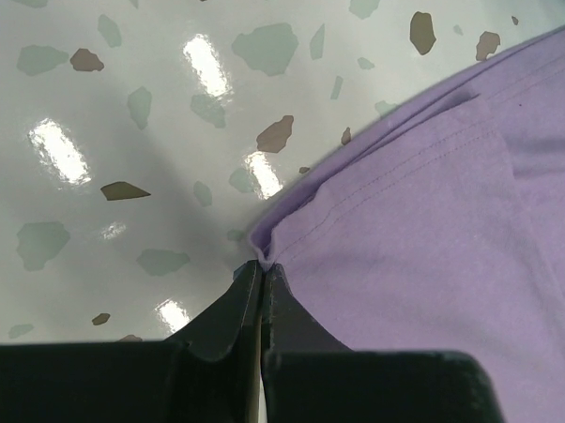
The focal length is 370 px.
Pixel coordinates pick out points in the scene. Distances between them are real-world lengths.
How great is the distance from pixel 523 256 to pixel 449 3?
14.7cm

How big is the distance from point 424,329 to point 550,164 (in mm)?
118

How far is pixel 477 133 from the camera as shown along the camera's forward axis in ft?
0.617

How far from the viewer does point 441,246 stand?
0.197 metres

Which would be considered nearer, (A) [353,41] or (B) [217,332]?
(B) [217,332]

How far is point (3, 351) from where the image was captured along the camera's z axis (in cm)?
3.3

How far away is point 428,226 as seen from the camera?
192 mm

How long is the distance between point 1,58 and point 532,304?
29.6cm

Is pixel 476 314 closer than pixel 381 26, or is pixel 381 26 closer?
pixel 381 26

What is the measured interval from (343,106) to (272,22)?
0.048 meters

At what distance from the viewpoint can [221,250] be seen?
16.7cm

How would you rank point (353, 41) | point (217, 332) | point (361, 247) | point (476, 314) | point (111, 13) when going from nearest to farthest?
point (217, 332), point (111, 13), point (353, 41), point (361, 247), point (476, 314)

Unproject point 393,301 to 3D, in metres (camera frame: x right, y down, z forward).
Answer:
(0.060, 0.049, 0.197)

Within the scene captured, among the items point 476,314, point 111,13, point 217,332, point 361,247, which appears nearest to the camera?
point 217,332

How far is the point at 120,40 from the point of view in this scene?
14.0cm

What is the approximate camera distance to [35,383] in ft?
0.102

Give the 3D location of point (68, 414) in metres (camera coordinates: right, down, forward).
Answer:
(-0.018, 0.017, 0.030)

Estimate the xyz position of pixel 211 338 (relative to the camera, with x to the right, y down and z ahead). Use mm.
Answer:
(-15, 26, 76)

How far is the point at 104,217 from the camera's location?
15.1cm

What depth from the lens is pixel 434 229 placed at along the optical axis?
194 millimetres

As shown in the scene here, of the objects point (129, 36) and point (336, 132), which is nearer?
point (129, 36)

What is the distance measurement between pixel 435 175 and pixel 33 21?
0.185 m

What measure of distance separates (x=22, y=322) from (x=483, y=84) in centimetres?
24.1
